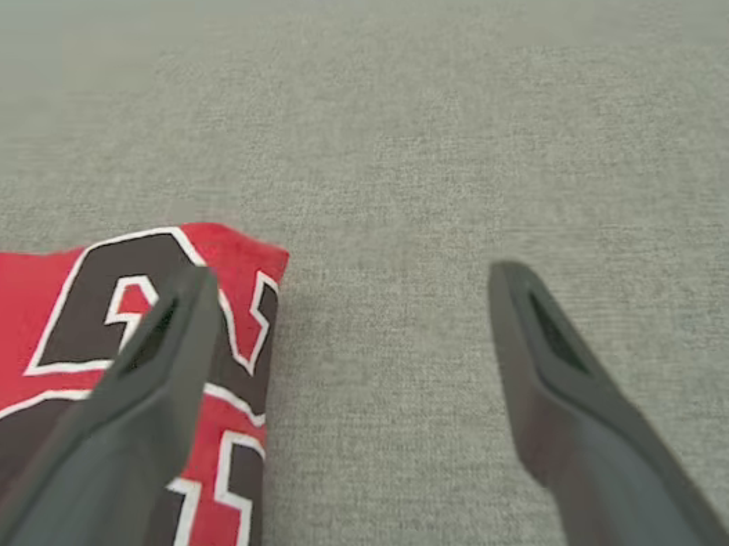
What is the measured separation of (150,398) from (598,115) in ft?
0.757

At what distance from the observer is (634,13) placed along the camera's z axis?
0.322 m

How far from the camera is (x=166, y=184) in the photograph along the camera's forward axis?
272mm

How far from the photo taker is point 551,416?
0.273 ft

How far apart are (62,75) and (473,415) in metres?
0.299

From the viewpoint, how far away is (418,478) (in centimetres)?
18.0

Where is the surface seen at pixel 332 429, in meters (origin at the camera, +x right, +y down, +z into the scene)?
(-0.009, 0.043, 0.191)

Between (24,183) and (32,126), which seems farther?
(32,126)

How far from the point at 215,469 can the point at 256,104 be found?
19.2 cm

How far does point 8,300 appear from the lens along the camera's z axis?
18.8 centimetres

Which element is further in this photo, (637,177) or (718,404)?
(637,177)

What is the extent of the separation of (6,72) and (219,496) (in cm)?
32.6

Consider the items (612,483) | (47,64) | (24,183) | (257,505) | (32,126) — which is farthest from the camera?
(47,64)

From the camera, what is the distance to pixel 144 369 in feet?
0.281

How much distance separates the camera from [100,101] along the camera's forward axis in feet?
1.086

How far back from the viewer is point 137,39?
1.253ft

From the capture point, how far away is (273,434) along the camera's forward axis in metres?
0.193

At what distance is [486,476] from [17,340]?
126 mm

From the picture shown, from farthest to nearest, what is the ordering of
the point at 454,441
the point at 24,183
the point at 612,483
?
1. the point at 24,183
2. the point at 454,441
3. the point at 612,483

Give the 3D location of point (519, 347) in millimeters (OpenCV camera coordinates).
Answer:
(20, 10, 92)

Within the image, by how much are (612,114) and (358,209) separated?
106 millimetres

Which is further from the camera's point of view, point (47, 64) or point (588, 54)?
point (47, 64)

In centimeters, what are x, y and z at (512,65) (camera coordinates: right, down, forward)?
(6.5, -9.1, 29.9)
